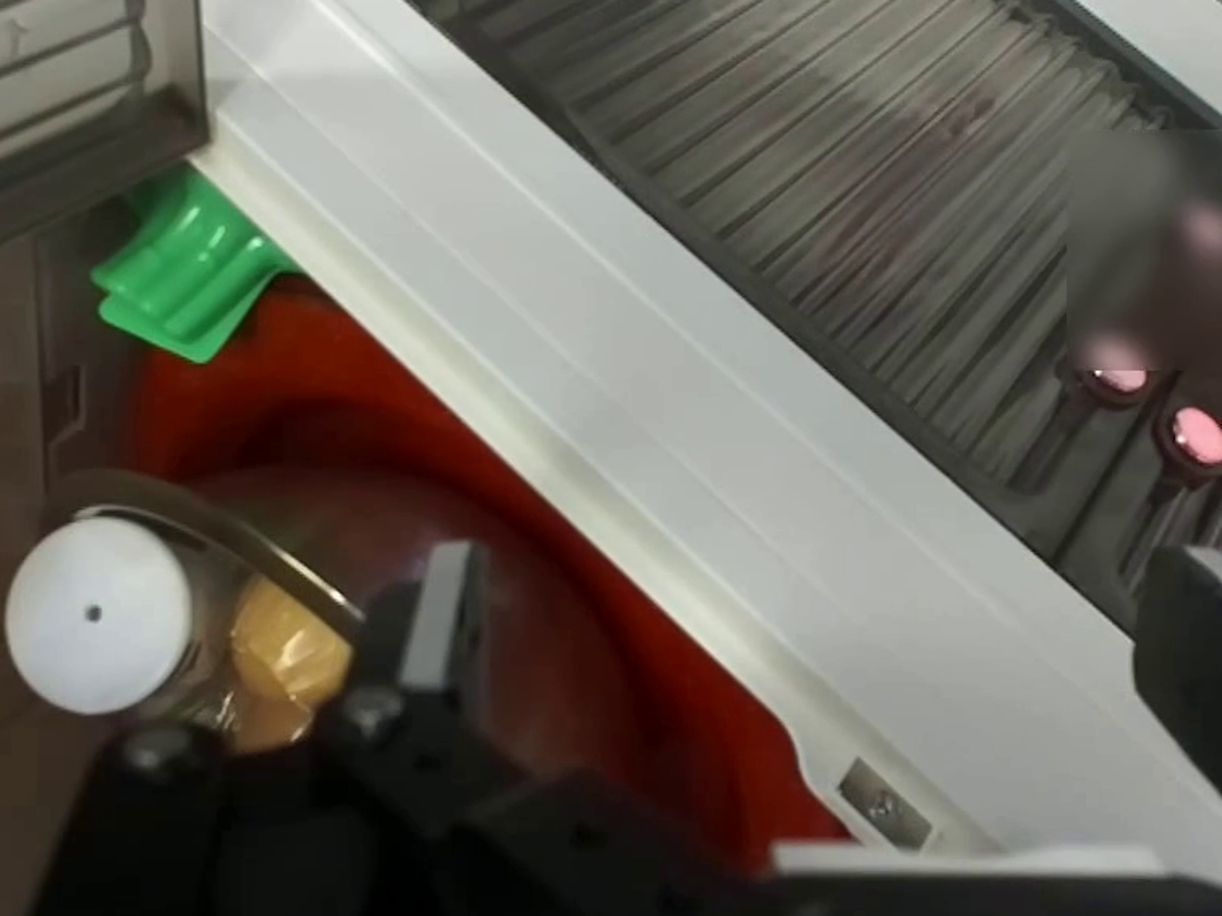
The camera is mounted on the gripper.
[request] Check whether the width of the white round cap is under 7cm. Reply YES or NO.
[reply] YES
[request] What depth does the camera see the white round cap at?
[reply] Somewhere near 27.6cm.
